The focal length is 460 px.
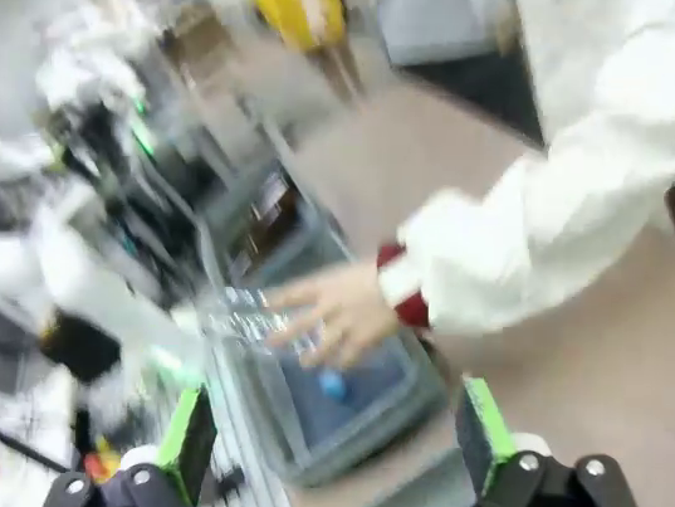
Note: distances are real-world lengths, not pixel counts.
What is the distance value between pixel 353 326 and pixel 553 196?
0.722ft

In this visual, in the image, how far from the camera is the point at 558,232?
1.131 feet

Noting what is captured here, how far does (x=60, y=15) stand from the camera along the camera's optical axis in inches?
125.99

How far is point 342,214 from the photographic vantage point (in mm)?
824

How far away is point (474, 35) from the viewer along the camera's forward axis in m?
0.875

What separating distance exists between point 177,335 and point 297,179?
1.472 feet

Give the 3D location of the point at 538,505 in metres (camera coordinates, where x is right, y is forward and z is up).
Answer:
(0.046, 0.085, -0.056)

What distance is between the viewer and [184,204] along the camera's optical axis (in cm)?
244.5

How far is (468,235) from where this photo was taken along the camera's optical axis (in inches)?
15.16

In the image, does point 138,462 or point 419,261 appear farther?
point 419,261

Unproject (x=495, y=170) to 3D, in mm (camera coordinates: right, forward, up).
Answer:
(259, 710, 137)

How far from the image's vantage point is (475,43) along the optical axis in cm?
88.6

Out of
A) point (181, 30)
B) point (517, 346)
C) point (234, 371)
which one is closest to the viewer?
point (517, 346)

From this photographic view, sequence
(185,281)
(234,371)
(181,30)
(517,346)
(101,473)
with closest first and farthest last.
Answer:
(517,346) → (234,371) → (101,473) → (181,30) → (185,281)

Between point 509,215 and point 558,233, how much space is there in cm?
4.6

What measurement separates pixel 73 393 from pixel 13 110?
3878 mm

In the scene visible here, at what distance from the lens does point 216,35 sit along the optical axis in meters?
2.032

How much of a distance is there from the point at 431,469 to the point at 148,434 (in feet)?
2.348

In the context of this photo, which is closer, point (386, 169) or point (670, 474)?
point (670, 474)

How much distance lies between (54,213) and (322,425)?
6.966ft

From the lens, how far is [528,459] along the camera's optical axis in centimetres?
9.2

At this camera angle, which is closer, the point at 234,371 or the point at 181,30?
the point at 234,371

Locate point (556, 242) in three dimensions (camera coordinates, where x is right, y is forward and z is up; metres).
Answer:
(0.182, 0.351, 0.011)
